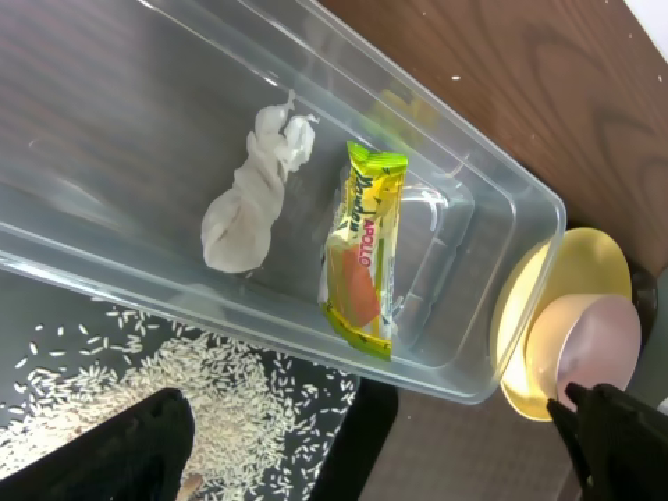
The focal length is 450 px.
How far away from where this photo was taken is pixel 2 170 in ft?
0.765

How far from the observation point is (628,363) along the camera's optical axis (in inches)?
15.34

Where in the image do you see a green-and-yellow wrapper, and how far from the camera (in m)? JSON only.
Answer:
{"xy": [361, 251], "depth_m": 0.259}

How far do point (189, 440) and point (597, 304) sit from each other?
36.3 cm

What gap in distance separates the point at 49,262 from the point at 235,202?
0.308ft

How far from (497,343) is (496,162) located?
107 mm

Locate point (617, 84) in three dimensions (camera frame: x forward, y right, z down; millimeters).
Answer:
(406, 272, -160)

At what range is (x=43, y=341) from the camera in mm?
251

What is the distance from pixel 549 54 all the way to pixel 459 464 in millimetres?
367

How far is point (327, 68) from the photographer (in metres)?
0.272

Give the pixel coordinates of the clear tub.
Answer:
[99,125]

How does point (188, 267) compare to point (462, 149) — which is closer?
point (462, 149)

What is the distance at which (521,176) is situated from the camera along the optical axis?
0.804ft

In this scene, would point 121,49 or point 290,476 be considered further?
point 290,476

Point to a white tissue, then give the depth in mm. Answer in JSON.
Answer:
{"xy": [252, 202], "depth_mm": 255}

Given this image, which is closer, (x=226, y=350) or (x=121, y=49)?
(x=121, y=49)

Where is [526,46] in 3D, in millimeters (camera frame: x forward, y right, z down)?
(354, 158, -167)

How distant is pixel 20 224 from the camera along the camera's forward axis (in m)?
0.233

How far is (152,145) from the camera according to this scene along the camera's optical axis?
0.257m

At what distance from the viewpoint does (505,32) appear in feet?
1.126
